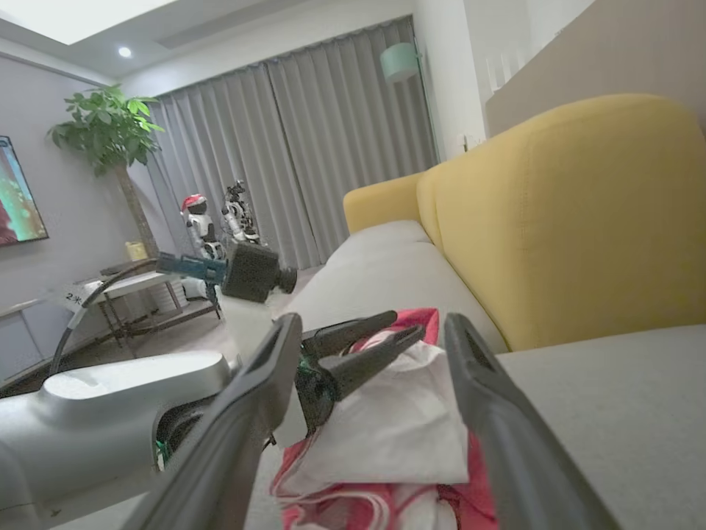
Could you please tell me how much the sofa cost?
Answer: I can't tell the sofa's price from this photo.
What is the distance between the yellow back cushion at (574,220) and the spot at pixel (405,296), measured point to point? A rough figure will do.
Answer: approx. 0.4 metres
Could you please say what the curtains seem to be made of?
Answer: They seem to be made of fabric.
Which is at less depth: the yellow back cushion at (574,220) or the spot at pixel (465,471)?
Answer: the spot at pixel (465,471)
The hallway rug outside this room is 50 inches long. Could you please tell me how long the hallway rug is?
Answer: 50 inches.
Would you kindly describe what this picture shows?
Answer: Robot grippers are near a red and white cloth on a grey and yellow sofa, in a room with grey curtains, a potted plant, a wall-mounted screen and humanoid robots in the background.
